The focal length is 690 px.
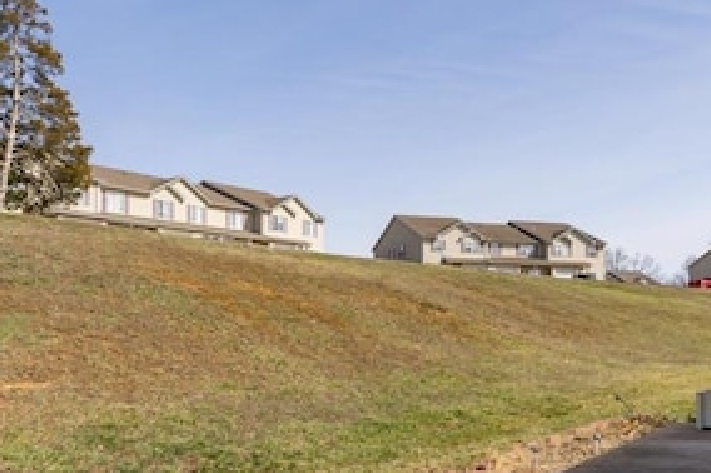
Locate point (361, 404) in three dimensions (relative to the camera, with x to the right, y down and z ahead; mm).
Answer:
(94, 2501, 9868)

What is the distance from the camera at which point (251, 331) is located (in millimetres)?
13078

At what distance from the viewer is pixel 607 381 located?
13339mm

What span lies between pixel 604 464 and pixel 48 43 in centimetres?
3564

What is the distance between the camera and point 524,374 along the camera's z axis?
1394 cm

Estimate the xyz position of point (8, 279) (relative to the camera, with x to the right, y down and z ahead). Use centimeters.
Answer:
(-639, 84, 1266)

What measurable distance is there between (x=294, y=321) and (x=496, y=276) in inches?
690

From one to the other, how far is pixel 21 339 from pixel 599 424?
8.05 meters

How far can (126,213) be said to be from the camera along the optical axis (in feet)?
159

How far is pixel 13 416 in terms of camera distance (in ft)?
24.2

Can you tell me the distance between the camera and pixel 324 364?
39.6ft

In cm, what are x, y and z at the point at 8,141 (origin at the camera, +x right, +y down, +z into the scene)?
(-1630, -428, 3312)

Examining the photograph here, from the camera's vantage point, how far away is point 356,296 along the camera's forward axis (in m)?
18.8

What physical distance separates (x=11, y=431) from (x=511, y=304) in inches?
758

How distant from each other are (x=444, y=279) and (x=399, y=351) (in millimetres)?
12500

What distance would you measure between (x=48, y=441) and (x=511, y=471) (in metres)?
4.64

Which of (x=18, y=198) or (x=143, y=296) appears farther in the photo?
(x=18, y=198)

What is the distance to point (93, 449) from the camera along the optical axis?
22.3 ft

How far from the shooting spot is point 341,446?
7.45 metres
